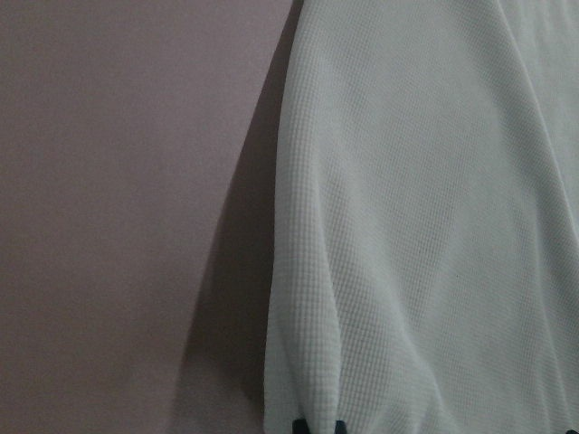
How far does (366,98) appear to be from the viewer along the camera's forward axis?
22.5 cm

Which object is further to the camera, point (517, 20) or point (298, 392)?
point (517, 20)

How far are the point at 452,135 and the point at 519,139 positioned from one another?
0.06 meters

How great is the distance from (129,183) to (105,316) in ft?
0.16

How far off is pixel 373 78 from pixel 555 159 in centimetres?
16.0

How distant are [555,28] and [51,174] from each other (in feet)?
1.24

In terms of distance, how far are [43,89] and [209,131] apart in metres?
0.06

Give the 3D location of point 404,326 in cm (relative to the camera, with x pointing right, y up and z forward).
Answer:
(5.8, -5.4, 21.3)

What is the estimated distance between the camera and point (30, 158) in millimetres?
144

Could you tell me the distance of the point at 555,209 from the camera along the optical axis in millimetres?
294

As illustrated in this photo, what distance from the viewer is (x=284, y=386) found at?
156 millimetres

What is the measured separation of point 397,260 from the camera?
221 millimetres

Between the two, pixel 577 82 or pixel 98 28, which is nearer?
pixel 98 28

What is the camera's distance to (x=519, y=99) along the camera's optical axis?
285 millimetres

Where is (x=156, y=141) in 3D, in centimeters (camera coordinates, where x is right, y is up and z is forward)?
(-5.3, 3.1, 16.7)

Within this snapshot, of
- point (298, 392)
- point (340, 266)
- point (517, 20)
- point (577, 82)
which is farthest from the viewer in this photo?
point (577, 82)

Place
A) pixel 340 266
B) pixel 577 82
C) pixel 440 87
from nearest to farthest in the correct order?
pixel 340 266, pixel 440 87, pixel 577 82

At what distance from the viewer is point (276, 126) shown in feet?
0.64

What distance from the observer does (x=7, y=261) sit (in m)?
0.14

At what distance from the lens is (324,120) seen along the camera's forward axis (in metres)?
0.20

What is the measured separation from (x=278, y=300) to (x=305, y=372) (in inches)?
1.08

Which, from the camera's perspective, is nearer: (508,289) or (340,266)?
(340,266)

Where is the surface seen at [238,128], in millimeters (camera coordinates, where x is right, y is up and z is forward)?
(-23, 40, 186)
